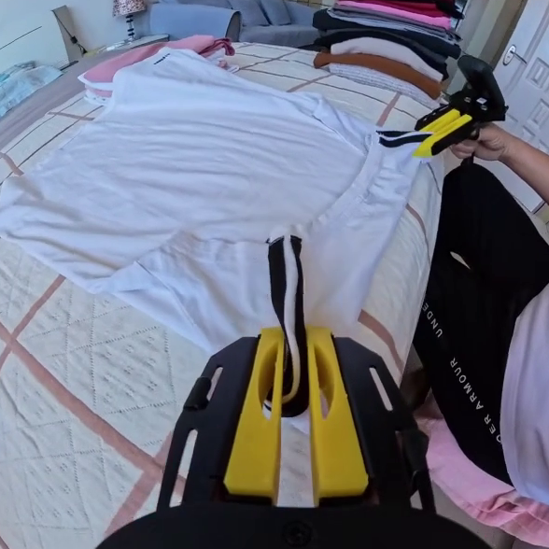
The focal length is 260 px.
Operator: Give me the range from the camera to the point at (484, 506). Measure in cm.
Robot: 29.5
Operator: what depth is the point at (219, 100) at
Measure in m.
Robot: 0.487
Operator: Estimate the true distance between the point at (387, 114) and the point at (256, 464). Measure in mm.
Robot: 702
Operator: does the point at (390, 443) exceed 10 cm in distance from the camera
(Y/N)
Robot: N
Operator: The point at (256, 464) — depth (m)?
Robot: 0.058
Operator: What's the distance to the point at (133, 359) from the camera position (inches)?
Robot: 7.7
